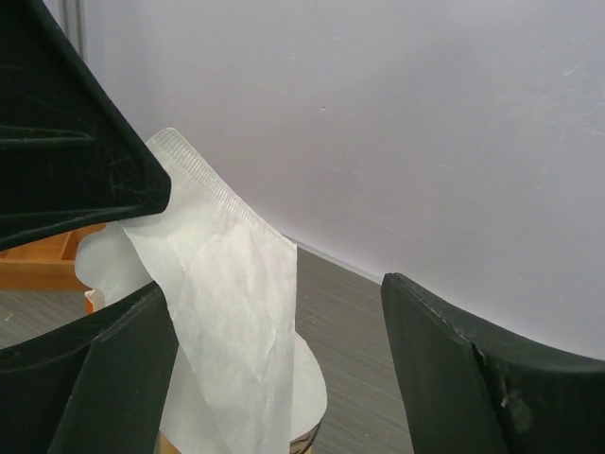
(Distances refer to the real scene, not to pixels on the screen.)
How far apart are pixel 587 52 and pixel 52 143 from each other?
0.580 metres

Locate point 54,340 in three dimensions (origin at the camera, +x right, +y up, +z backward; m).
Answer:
(-0.052, -0.023, -0.082)

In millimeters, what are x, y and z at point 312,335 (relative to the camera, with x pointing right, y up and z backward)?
(13, -149, -564)

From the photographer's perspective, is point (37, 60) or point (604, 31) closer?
point (37, 60)

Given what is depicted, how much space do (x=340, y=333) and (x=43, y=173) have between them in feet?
1.709

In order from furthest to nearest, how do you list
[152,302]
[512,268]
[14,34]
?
[512,268], [152,302], [14,34]

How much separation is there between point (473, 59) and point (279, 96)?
0.282 meters

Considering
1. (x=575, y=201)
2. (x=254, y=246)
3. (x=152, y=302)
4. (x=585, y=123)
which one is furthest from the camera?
(x=575, y=201)

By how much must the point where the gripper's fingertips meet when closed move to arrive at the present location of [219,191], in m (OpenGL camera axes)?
(-0.025, 0.034, -0.010)

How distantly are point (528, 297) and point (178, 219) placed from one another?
2.089ft

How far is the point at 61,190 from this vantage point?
0.342ft

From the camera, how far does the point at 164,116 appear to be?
75.1cm

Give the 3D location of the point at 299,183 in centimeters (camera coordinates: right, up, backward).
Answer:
(-0.6, 7.4, -70.4)

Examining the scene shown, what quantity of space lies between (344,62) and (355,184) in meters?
0.185

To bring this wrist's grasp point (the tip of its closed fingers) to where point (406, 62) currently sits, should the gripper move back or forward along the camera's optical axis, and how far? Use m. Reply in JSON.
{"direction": "forward", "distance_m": 0.411}

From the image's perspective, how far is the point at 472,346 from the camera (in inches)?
3.20

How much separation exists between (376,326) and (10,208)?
0.564 metres

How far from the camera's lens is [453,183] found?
604mm

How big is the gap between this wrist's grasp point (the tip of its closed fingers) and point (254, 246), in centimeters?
2.9

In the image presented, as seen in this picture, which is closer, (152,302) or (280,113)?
(152,302)

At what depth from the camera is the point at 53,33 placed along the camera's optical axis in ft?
0.278

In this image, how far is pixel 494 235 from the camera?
0.614m

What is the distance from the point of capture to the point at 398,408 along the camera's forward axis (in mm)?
502

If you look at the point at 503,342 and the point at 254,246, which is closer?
the point at 503,342

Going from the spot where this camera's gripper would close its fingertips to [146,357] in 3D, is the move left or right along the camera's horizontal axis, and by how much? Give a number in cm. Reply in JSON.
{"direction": "left", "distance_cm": 3.4}

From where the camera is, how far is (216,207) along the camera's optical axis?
0.157 m

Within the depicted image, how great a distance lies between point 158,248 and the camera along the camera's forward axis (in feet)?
0.450
